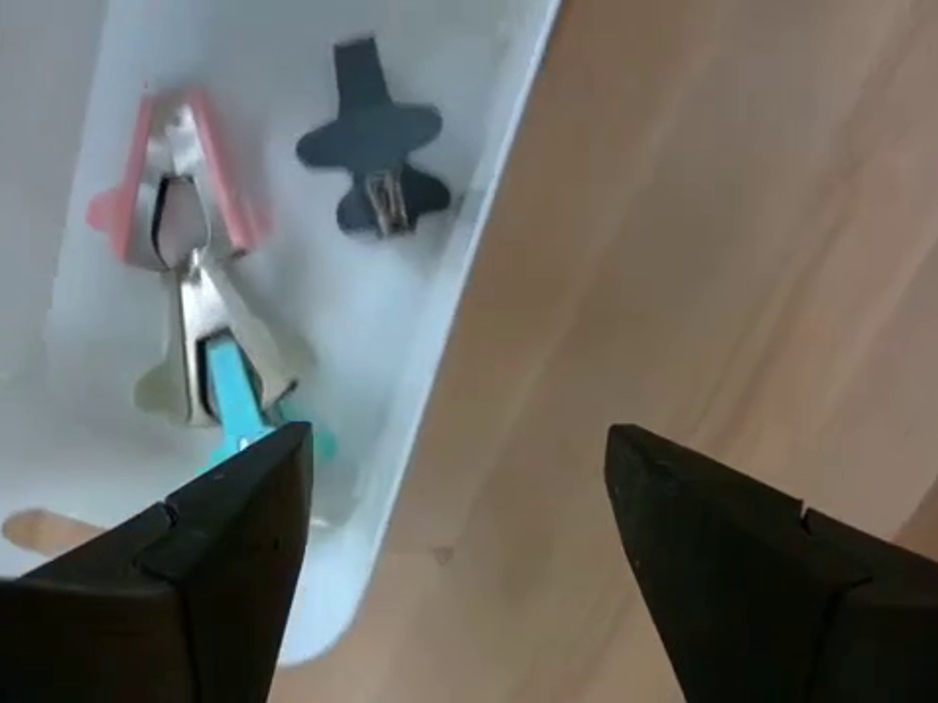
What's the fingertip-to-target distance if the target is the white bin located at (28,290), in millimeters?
The gap is 166 mm.
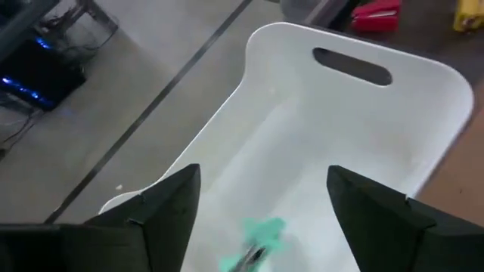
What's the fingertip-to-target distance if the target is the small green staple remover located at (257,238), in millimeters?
The gap is 96 mm.
